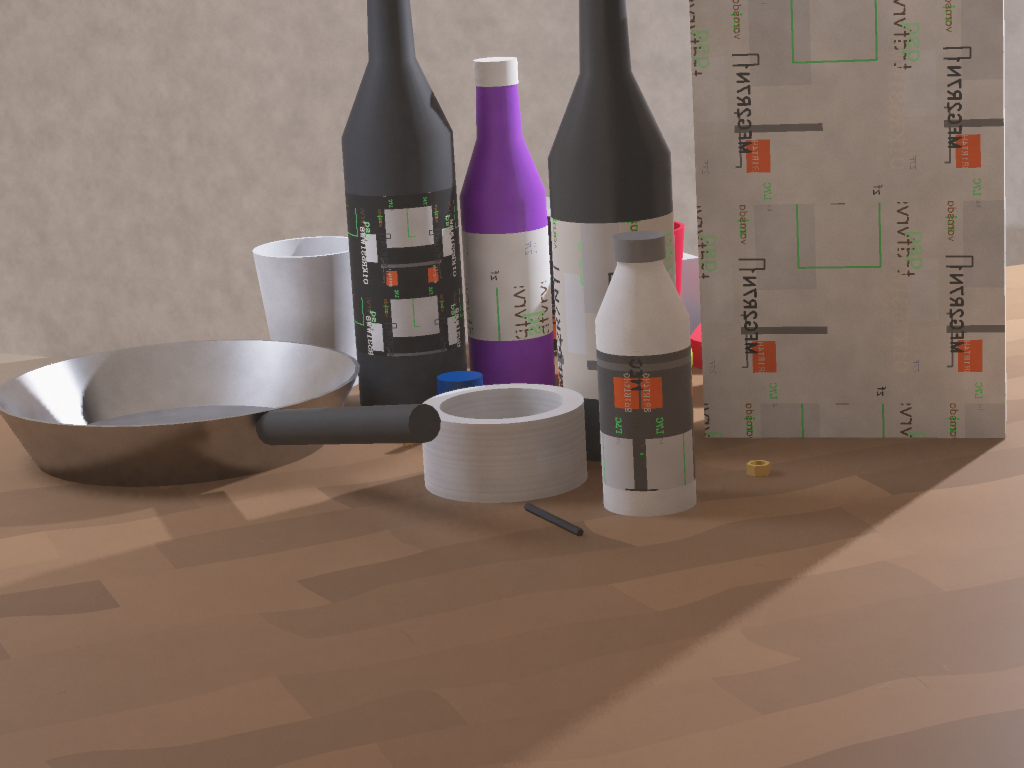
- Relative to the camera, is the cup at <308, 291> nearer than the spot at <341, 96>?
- yes
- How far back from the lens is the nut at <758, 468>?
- I'd estimate 1.4 m.
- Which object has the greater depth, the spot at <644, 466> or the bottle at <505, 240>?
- It's the bottle at <505, 240>.
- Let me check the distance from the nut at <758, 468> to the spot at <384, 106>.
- It's about 0.4 m.
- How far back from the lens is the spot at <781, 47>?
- Roughly 1.4 m.
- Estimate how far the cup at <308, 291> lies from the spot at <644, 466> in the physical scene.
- It's about 0.4 m.
